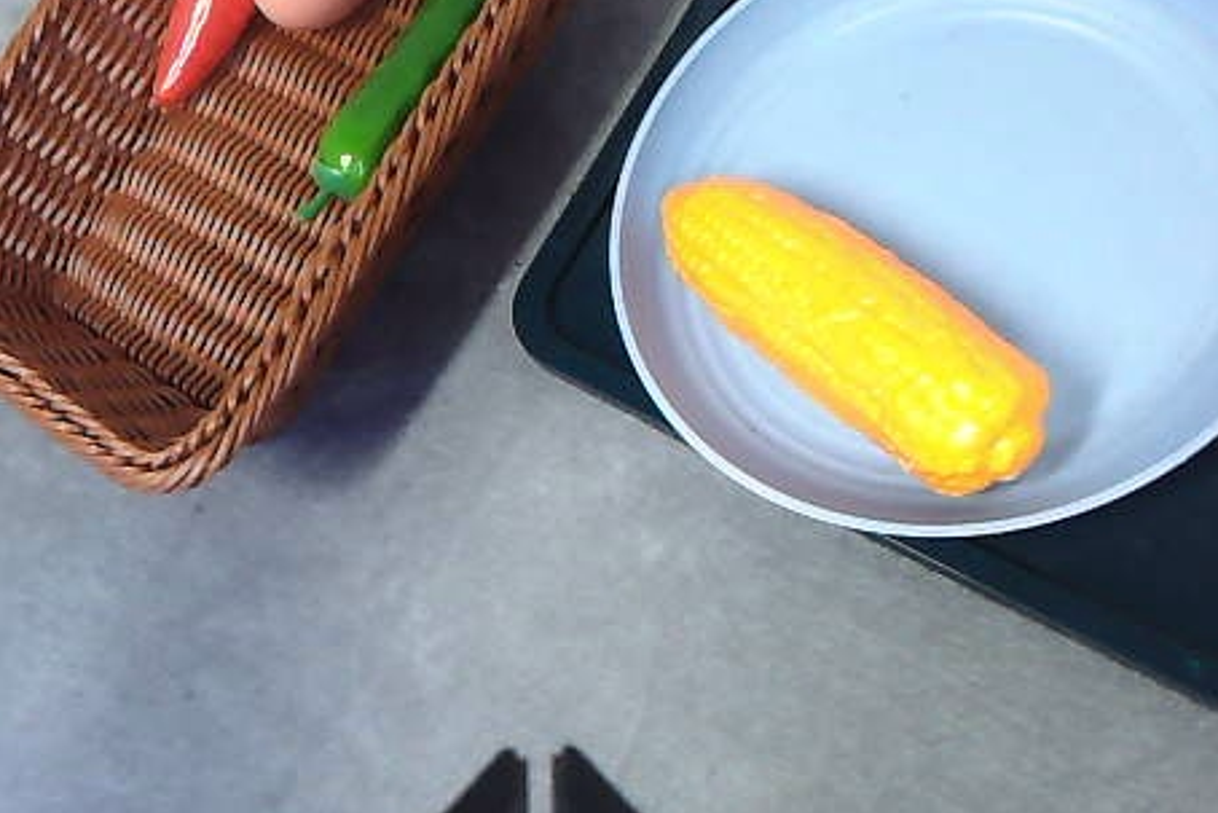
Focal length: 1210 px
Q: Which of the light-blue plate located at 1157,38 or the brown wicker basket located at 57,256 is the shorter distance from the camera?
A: The light-blue plate sits closer.
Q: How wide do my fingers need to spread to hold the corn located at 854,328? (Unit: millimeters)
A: About 44 mm across.
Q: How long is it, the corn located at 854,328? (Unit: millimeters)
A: I make the corn located at 854,328 about 136 mm.
